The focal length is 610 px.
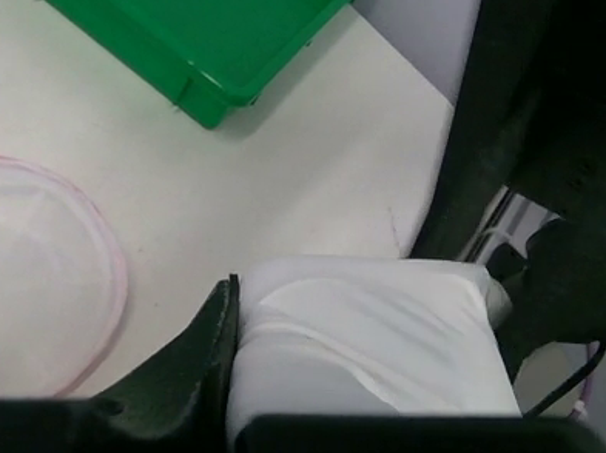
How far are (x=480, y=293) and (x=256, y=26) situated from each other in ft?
1.77

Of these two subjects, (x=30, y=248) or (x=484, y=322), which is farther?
(x=30, y=248)

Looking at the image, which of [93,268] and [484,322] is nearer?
[484,322]

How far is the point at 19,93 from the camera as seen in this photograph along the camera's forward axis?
43.6cm

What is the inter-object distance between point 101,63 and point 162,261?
183 millimetres

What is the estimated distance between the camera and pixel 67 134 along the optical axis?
0.44 meters

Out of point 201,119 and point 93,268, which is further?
point 201,119

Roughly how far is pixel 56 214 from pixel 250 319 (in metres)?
0.33

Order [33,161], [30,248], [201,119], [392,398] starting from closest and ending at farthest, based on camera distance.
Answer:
1. [392,398]
2. [30,248]
3. [33,161]
4. [201,119]

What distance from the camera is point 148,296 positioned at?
408mm

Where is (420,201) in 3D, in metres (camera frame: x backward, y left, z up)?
(-0.603, -0.115, 0.025)

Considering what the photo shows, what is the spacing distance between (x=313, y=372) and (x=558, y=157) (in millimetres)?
128

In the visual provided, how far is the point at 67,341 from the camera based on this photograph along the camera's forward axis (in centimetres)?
36.5

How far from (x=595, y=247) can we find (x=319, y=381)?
10.8 cm

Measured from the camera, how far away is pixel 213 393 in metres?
0.08

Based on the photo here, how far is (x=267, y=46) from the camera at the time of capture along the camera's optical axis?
60.0cm

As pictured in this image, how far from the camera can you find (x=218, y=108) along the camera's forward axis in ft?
1.59

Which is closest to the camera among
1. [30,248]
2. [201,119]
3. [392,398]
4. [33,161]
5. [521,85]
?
[392,398]

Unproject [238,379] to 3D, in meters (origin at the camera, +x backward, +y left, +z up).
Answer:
(-0.088, 0.010, -0.022)

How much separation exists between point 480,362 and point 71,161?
38.6 cm

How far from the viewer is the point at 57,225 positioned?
15.74 inches

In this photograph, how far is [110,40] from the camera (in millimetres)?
485

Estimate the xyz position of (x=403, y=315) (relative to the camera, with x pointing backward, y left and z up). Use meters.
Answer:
(-0.113, -0.018, -0.016)
